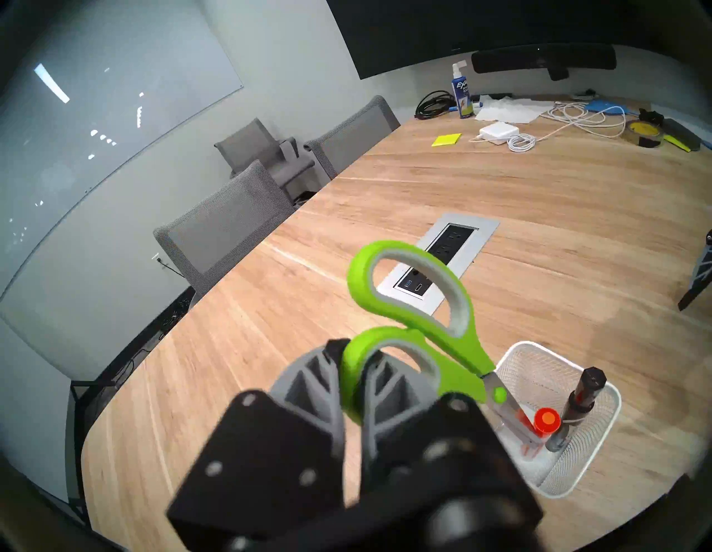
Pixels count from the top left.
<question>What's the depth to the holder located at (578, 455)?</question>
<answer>Its depth is about 16.7 cm.</answer>
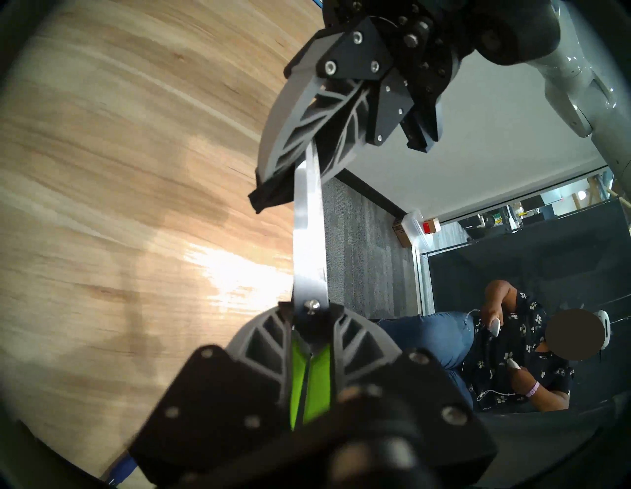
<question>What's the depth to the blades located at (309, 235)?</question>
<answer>Its depth is about 11.4 cm.</answer>
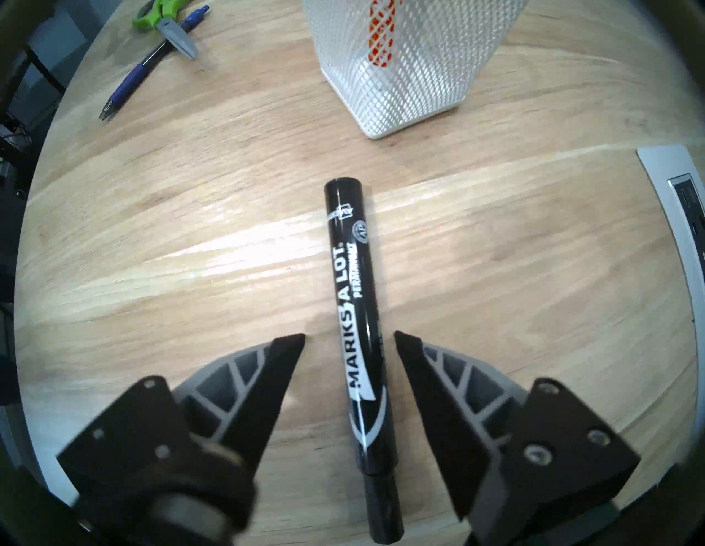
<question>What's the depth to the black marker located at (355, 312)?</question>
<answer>Its depth is about 10.6 cm.</answer>
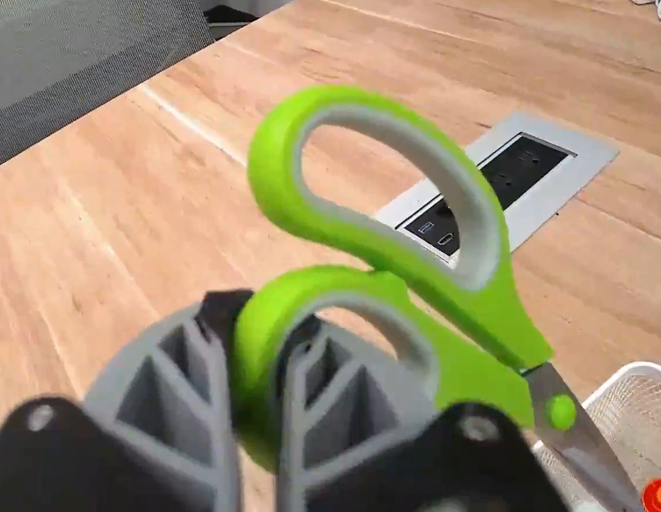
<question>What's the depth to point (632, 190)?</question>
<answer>Its depth is about 51.0 cm.</answer>
